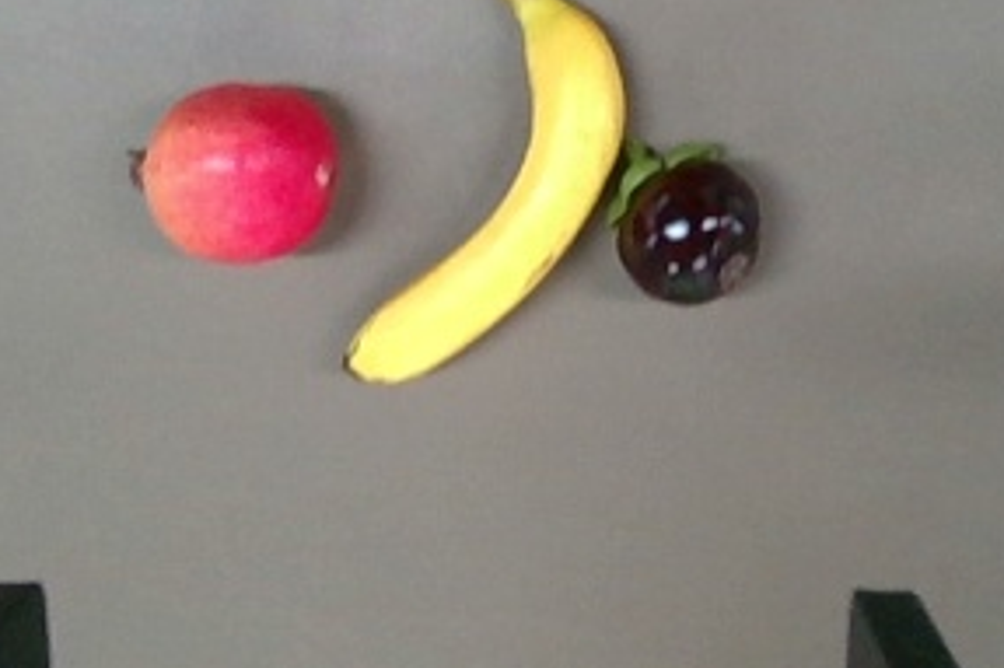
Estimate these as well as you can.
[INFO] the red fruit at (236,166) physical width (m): 0.083
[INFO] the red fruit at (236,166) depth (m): 0.541
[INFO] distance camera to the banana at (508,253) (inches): 22.1
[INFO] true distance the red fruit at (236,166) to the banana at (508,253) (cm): 11.6
